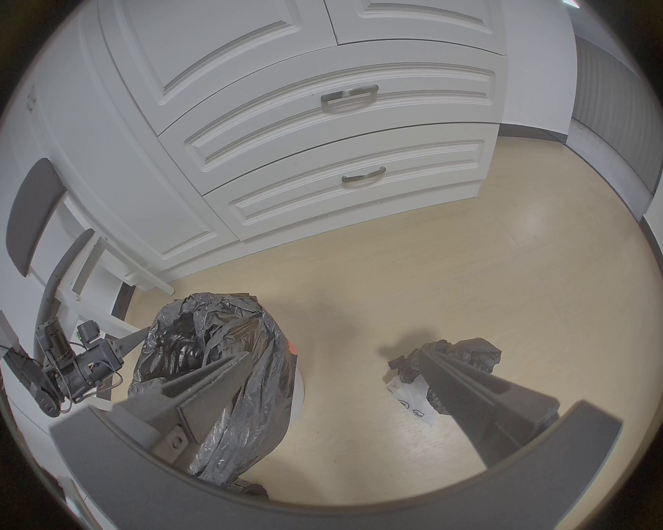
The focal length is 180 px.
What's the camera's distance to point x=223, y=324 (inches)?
6.5in
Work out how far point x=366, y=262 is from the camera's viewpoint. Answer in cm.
46.5cm
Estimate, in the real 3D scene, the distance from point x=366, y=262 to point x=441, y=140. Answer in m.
0.360m
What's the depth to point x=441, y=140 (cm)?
33.0cm
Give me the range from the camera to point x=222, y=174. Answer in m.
0.346m
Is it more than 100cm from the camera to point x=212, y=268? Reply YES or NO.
NO
